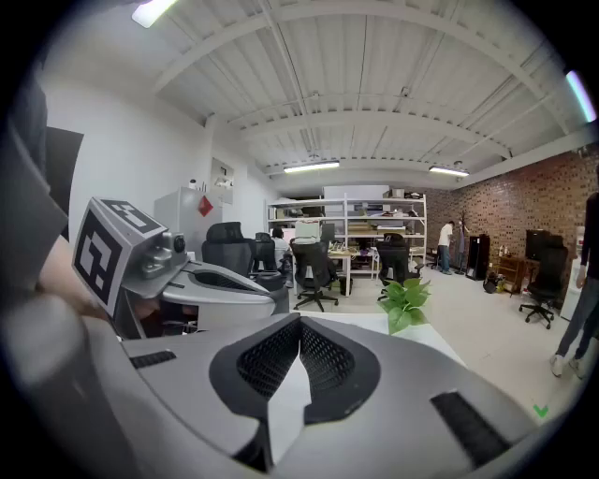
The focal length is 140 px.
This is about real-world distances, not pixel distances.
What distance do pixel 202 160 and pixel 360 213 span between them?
324.1cm

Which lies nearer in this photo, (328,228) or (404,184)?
(328,228)

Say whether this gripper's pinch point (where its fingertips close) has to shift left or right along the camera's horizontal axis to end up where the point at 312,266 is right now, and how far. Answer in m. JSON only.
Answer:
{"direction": "right", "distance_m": 0.143}

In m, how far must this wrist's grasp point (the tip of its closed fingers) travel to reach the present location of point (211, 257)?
1.219

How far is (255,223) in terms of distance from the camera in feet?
9.575

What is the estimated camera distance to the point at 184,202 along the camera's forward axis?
93.8cm

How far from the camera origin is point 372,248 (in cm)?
295.7

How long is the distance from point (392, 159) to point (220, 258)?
13.435ft

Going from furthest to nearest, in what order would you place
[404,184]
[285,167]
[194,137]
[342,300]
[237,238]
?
[404,184]
[285,167]
[342,300]
[194,137]
[237,238]

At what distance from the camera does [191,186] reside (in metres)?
1.069

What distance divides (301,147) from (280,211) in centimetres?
157.9

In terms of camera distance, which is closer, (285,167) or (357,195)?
(285,167)

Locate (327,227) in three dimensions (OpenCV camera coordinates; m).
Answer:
(0.510, -0.271, 2.769)

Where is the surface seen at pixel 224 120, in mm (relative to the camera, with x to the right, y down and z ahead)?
(-1188, -1867, 1610)

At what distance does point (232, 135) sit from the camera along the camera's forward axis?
6.090 ft

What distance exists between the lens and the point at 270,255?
245.4cm

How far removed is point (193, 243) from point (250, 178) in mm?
2165

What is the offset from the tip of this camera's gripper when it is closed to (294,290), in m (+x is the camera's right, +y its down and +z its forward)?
(-0.119, 0.824, 2.336)

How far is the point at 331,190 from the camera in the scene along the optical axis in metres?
4.248

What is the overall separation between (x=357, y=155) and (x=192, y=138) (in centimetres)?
328.9

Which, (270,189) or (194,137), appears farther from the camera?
(270,189)

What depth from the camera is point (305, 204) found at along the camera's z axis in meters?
3.488

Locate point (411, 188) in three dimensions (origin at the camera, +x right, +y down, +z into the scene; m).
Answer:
(3.375, -1.630, 3.548)

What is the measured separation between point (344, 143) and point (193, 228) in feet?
9.870

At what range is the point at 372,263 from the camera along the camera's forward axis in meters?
2.876

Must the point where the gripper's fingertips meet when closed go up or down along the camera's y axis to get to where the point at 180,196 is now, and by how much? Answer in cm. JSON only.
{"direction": "up", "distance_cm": 40.7}

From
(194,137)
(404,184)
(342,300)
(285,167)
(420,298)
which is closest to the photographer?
(420,298)
